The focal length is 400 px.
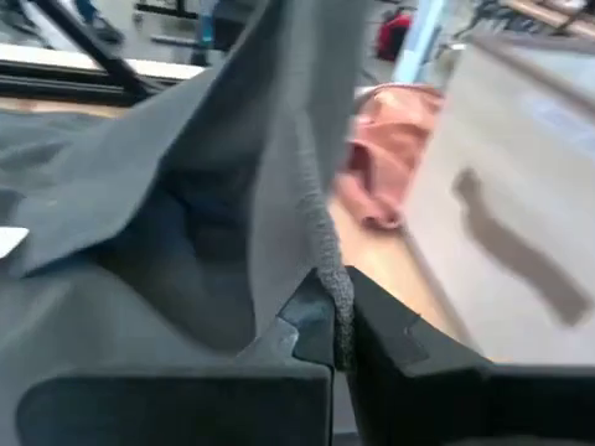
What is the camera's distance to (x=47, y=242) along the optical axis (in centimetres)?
29.0

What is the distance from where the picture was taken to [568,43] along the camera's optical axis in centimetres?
36.3

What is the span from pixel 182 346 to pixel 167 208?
129 millimetres

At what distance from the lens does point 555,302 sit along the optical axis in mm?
261

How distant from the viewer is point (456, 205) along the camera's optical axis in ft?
1.17

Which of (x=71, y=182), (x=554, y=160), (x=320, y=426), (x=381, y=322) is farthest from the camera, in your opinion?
(x=71, y=182)

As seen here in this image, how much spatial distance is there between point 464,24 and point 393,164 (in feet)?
13.45

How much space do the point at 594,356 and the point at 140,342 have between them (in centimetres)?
27.2

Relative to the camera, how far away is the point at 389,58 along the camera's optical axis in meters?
3.49

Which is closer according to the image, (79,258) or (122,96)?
(79,258)

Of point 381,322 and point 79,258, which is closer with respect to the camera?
point 381,322

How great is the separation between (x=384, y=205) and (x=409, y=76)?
9.151 ft

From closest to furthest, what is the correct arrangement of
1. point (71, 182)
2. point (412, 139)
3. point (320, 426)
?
point (320, 426) → point (71, 182) → point (412, 139)

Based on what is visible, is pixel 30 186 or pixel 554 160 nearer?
pixel 554 160

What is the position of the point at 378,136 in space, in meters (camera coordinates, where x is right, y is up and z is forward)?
(0.103, 0.110, 0.519)

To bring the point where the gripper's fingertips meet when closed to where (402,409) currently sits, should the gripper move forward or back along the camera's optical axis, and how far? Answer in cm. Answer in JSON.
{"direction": "back", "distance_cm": 5.0}

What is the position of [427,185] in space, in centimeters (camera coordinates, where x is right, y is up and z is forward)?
(12.7, 3.7, 40.0)

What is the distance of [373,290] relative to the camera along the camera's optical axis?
0.294ft

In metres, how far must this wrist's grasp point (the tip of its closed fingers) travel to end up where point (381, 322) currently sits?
0.04

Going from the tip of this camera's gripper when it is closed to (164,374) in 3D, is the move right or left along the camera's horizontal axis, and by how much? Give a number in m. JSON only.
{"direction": "left", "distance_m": 0.021}

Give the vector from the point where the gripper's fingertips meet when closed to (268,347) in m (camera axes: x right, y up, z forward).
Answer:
(-0.014, -0.001, -0.045)

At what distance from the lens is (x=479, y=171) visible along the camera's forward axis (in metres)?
0.33

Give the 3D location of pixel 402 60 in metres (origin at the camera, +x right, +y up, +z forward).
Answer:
(0.752, 1.172, 2.914)

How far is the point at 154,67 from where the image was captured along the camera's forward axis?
691 mm

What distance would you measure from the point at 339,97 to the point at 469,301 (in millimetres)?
262

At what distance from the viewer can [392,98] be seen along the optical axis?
0.55 m

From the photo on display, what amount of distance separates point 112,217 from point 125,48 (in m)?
2.79
